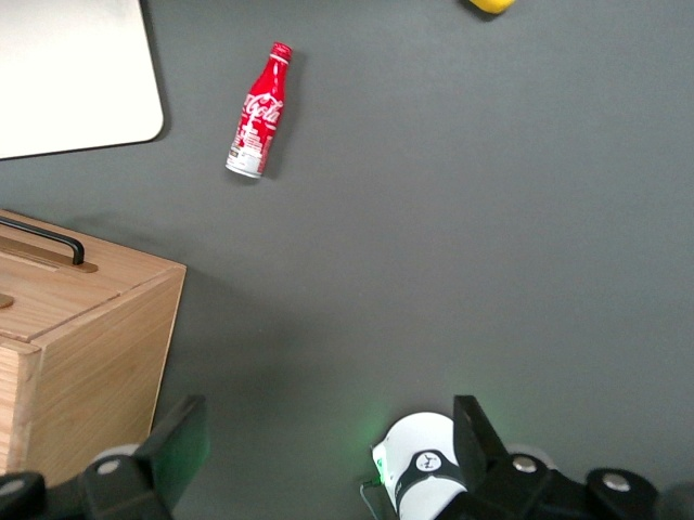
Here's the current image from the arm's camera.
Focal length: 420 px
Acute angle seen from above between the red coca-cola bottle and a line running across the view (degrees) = 69
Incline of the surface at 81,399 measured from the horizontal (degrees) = 87
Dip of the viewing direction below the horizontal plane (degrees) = 77
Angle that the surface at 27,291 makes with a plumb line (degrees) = 2
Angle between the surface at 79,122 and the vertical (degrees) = 90
